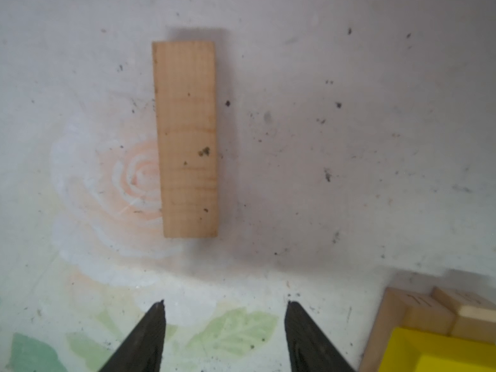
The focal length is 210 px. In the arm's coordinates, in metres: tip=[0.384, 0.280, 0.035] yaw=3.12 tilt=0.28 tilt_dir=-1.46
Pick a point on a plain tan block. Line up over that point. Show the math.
Plain tan block: pixel (476, 313)
Spot straight below the gripper: (225, 284)
Error right in the image ≈ 0.120 m
Error up in the image ≈ -0.005 m
Image right, in the arm's axes = (cos(yaw), sin(yaw)) = (cos(3.12), sin(3.12)) = (-1.000, 0.022)
Image up, in the arm's axes = (-sin(yaw), cos(yaw)) = (-0.022, -1.000)
Move = error right · image right + error up · image up = 0.120 · (-1.000, 0.022) + (-0.005) · (-0.022, -1.000) = (-0.120, 0.008) m
New position = tip + move = (0.384, 0.280) + (-0.120, 0.008) = (0.264, 0.288) m
Length of the move = √((-0.120)² + 0.008²) = 0.120 m
Lined up before moving (within 0.02 m)? 0.120 ≥ 0.02, so no
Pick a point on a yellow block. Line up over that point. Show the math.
Yellow block: pixel (419, 351)
Spot straight below the gripper: (225, 284)
Error right in the image ≈ 0.083 m
Error up in the image ≈ -0.012 m
Image right, in the arm's axes = (cos(yaw), sin(yaw)) = (cos(3.12), sin(3.12)) = (-1.000, 0.022)
Image up, in the arm's axes = (-sin(yaw), cos(yaw)) = (-0.022, -1.000)
Move = error right · image right + error up · image up = 0.083 · (-1.000, 0.022) + (-0.012) · (-0.022, -1.000) = (-0.083, 0.014) m
New position = tip + move = (0.384, 0.280) + (-0.083, 0.014) = (0.301, 0.294) m
Length of the move = √((-0.083)² + 0.014²) = 0.084 m
Lined up before moving (within 0.02 m)? 0.084 ≥ 0.02, so no
